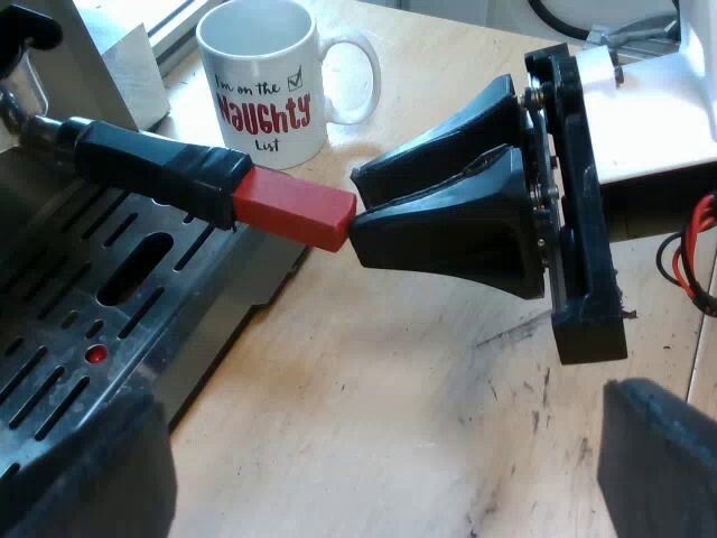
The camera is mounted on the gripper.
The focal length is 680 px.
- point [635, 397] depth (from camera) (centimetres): 10.7
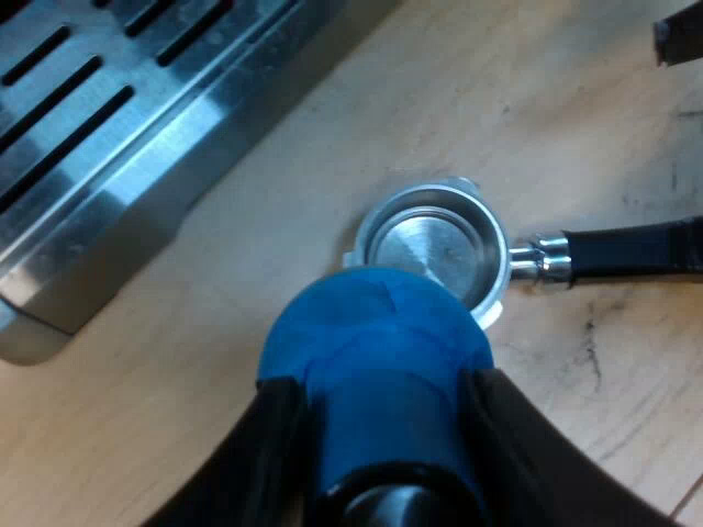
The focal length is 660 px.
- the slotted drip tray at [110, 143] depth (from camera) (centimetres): 23.1
